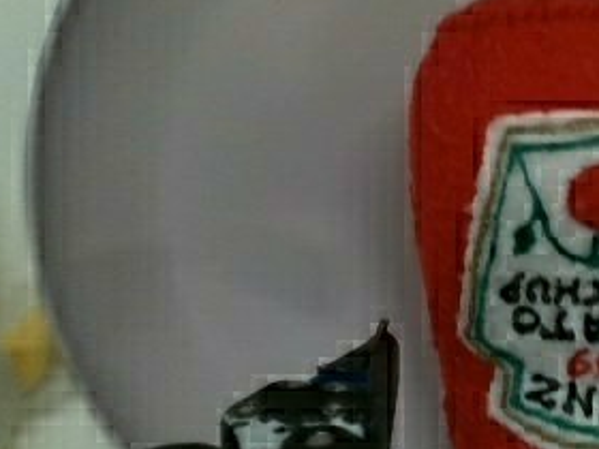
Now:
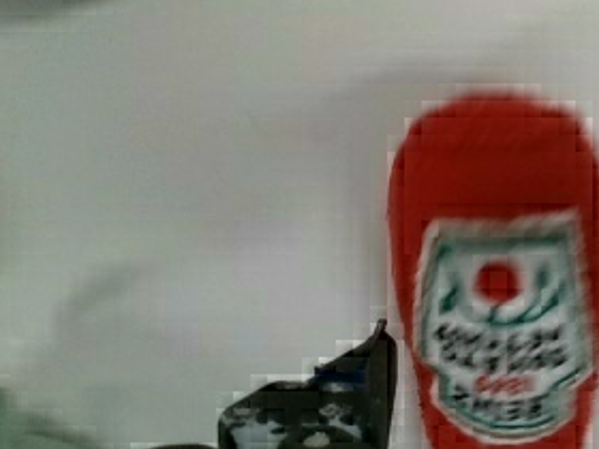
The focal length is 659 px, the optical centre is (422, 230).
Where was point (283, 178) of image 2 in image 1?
out of view
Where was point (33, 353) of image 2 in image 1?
out of view
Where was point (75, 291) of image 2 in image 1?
out of view
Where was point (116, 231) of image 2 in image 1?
out of view
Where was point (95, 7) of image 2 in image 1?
out of view
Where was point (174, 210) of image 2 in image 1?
out of view
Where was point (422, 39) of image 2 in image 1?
out of view
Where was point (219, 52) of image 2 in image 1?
out of view
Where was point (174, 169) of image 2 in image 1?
out of view
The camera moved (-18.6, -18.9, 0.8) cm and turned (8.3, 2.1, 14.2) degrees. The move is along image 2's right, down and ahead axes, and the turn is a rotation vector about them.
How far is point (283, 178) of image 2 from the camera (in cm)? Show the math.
Same point in image 1: out of view, so can't triangulate
Estimated depth ≈ 22.8 cm
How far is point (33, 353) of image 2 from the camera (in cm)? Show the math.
Same point in image 1: out of view, so can't triangulate
Estimated depth ≈ 22.4 cm
